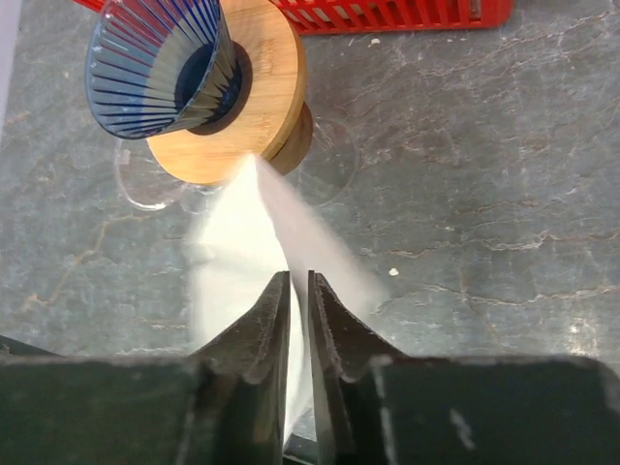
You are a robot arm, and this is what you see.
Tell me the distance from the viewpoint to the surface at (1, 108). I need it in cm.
65.0 cm.
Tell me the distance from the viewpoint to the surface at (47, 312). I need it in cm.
53.7 cm.
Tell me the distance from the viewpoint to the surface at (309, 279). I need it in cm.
13.4 cm.
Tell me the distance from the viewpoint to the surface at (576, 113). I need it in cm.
29.3 cm.
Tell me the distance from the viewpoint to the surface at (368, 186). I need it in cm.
35.7 cm.
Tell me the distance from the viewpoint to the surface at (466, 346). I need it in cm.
30.9 cm.
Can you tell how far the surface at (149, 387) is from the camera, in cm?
3.3 cm.
